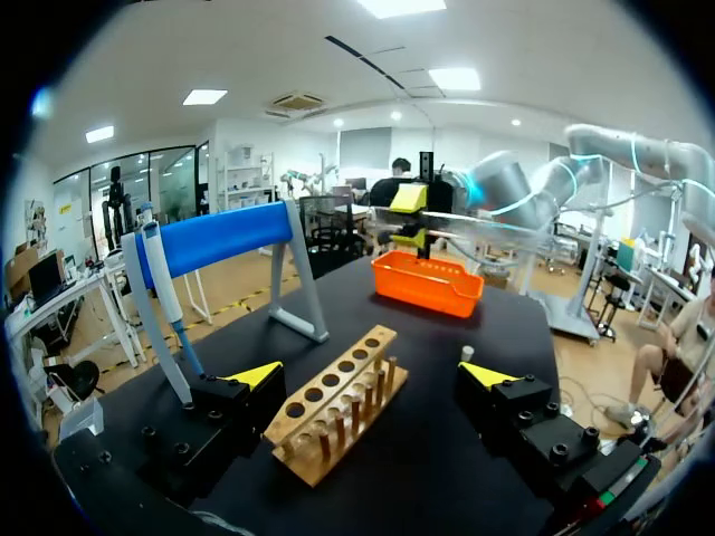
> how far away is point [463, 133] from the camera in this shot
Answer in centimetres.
About 413.1 centimetres.
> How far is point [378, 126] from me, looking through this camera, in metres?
The depth is 4.996 metres.
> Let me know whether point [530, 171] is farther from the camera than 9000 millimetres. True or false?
false
